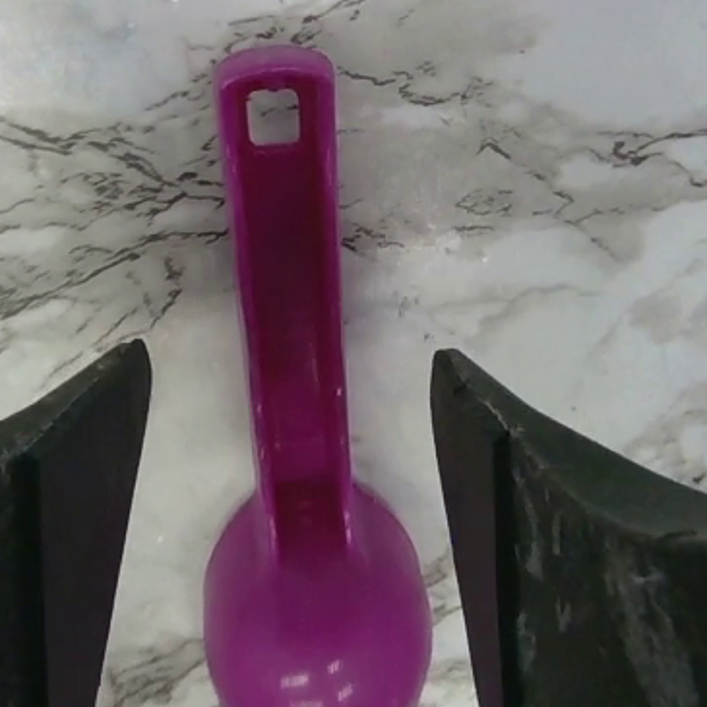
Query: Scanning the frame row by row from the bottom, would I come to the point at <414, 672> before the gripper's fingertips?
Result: Yes.
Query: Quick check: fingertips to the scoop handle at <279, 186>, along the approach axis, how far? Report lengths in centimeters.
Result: Around 3.1 cm forward.
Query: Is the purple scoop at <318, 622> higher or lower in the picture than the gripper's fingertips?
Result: In the picture, the purple scoop at <318, 622> appears lower than the gripper's fingertips.
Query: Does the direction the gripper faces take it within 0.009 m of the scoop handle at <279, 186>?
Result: no
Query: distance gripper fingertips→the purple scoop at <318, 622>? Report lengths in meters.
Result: My estimate: 0.068 m.
